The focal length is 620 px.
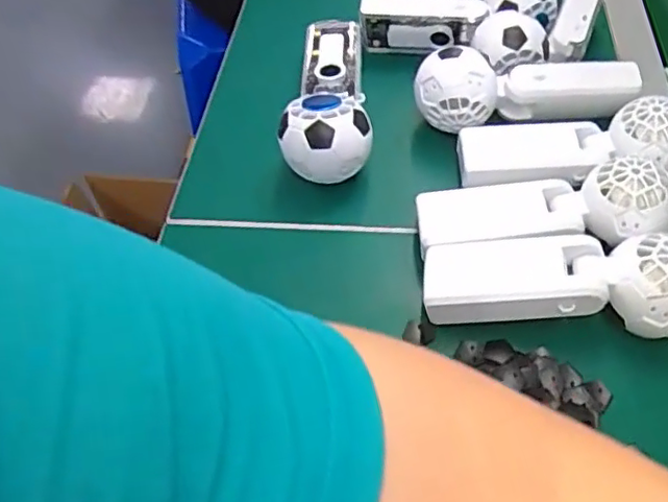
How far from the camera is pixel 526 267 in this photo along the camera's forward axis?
0.358 metres

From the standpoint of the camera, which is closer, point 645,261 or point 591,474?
point 591,474

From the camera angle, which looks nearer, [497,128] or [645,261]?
[645,261]

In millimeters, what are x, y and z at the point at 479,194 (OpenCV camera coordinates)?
(99, -38, 408)

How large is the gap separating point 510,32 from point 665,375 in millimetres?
275

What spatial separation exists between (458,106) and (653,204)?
0.155 meters

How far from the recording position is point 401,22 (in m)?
0.514

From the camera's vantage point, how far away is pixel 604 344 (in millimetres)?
362

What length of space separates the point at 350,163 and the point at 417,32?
162 millimetres

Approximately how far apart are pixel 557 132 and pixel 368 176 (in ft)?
0.496

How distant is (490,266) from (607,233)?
84 mm

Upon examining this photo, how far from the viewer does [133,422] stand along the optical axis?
0.117 meters

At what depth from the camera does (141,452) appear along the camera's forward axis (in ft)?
0.382

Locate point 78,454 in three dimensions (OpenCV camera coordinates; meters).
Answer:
(-0.040, 0.033, 0.112)

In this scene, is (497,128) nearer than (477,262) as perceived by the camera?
No

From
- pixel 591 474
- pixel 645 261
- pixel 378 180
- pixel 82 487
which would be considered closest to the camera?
pixel 82 487

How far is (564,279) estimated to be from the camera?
341mm

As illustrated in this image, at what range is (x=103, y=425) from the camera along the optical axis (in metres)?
0.114

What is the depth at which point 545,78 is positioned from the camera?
1.449ft

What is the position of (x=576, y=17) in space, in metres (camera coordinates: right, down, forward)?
(0.203, -0.196, 0.488)

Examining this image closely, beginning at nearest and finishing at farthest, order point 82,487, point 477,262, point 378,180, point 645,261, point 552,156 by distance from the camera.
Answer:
point 82,487 → point 645,261 → point 477,262 → point 552,156 → point 378,180

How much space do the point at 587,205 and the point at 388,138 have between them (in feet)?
0.606

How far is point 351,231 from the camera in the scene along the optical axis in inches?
17.35
